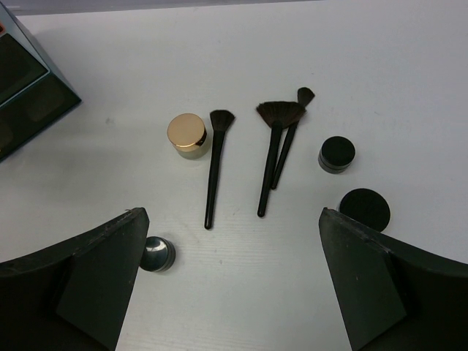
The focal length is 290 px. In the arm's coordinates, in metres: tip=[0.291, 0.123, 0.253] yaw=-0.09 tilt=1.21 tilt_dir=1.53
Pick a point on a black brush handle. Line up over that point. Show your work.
Black brush handle: pixel (276, 128)
Spot straight below the gripper: (256, 255)
Offset right in the picture ≈ 0.037 m
Offset up in the picture ≈ 0.185 m
Picture right, in the arm's axes = (cos(yaw), sin(yaw)) = (cos(-0.09), sin(-0.09)) = (0.996, -0.090)
Picture up, in the arm's axes = (-sin(yaw), cos(yaw)) = (0.090, 0.996)
Move = offset right × picture right + offset up × picture up = 0.037 × (0.996, -0.090) + 0.185 × (0.090, 0.996) = (0.054, 0.181) m
Target = tip + move = (0.291, 0.123) + (0.054, 0.181) = (0.345, 0.304) m
Distance to move = √(0.054² + 0.181²) = 0.189 m
Lined up already (within 0.02 m)? 0.189 ≥ 0.02, so no
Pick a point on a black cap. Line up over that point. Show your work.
Black cap: pixel (337, 153)
Spot straight below the gripper: (256, 255)
Offset right in the picture ≈ 0.114 m
Offset up in the picture ≈ 0.129 m
Picture right, in the arm's axes = (cos(yaw), sin(yaw)) = (cos(-0.09), sin(-0.09)) = (0.996, -0.090)
Picture up, in the arm's axes = (-sin(yaw), cos(yaw)) = (0.090, 0.996)
Move = offset right × picture right + offset up × picture up = 0.114 × (0.996, -0.090) + 0.129 × (0.090, 0.996) = (0.125, 0.118) m
Target = tip + move = (0.291, 0.123) + (0.125, 0.118) = (0.416, 0.241) m
Distance to move = √(0.125² + 0.118²) = 0.172 m
Lined up already (within 0.02 m)? 0.172 ≥ 0.02, so no
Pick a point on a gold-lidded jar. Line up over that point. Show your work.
Gold-lidded jar: pixel (187, 135)
Spot straight below the gripper: (256, 255)
Offset right in the picture ≈ -0.091 m
Offset up in the picture ≈ 0.162 m
Picture right, in the arm's axes = (cos(yaw), sin(yaw)) = (cos(-0.09), sin(-0.09)) = (0.996, -0.090)
Picture up, in the arm's axes = (-sin(yaw), cos(yaw)) = (0.090, 0.996)
Move = offset right × picture right + offset up × picture up = -0.091 × (0.996, -0.090) + 0.162 × (0.090, 0.996) = (-0.076, 0.170) m
Target = tip + move = (0.291, 0.123) + (-0.076, 0.170) = (0.215, 0.293) m
Distance to move = √((-0.076)² + 0.170²) = 0.186 m
Lined up already (within 0.02 m)? 0.186 ≥ 0.02, so no
